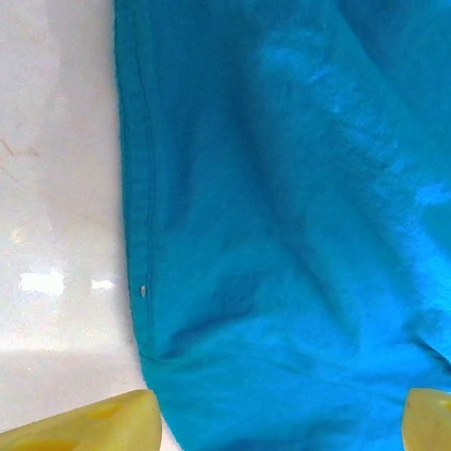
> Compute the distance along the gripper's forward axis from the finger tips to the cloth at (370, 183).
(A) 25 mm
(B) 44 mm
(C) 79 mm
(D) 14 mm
(B) 44 mm
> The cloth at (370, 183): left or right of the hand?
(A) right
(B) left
(A) right
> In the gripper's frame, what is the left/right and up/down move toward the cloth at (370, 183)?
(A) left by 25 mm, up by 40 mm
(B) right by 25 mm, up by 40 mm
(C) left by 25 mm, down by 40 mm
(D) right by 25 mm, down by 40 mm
(B) right by 25 mm, up by 40 mm
